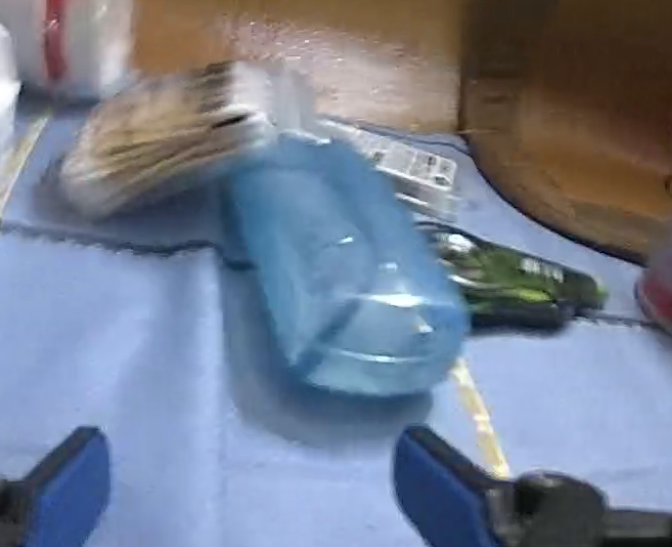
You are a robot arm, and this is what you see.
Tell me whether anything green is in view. Yes, there is a green and black object.
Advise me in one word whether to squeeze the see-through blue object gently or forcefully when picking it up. Gently
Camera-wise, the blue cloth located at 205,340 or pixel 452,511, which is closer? pixel 452,511
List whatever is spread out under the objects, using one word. Cloth
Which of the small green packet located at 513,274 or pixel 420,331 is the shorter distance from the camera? pixel 420,331
